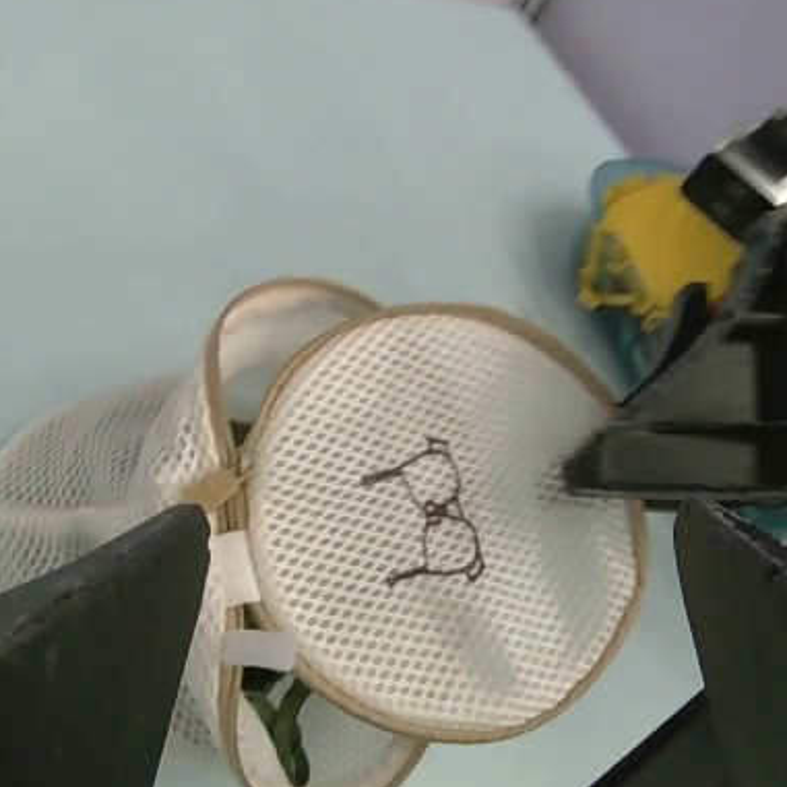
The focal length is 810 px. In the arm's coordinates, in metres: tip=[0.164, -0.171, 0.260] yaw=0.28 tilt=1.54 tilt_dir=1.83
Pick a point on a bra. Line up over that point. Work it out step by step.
Bra: pixel (277, 723)
Where the gripper would land: (223, 700)
Error right in the picture ≈ 0.028 m
Error up in the picture ≈ 0.004 m
Picture right, in the arm's axes = (cos(yaw), sin(yaw)) = (cos(0.28), sin(0.28)) = (0.961, 0.276)
Picture up, in the arm's axes = (-sin(yaw), cos(yaw)) = (-0.276, 0.961)
Move = error right × picture right + error up × picture up = 0.028 × (0.961, 0.276) + 0.004 × (-0.276, 0.961) = (0.026, 0.012) m
New position = tip + move = (0.164, -0.171) + (0.026, 0.012) = (0.190, -0.159) m
Distance to move = √(0.026² + 0.012²) = 0.029 m
Lined up already (within 0.02 m)? 0.029 ≥ 0.02, so no
